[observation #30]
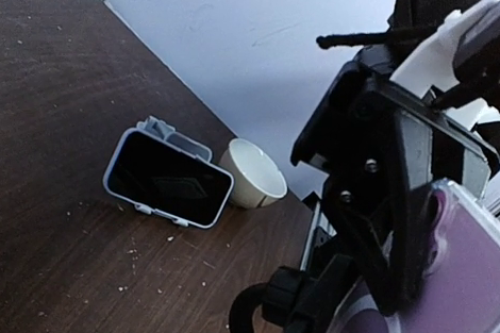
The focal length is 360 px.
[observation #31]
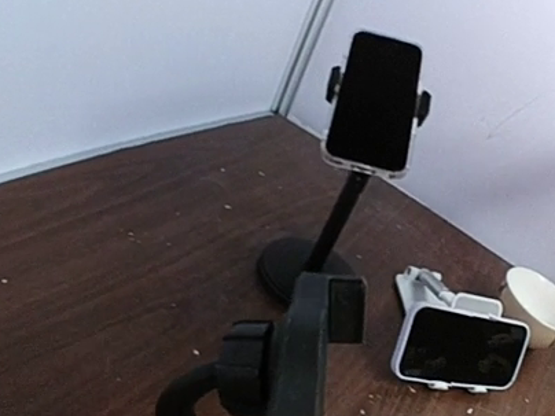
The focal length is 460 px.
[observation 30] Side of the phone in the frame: left.
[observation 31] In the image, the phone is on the right.
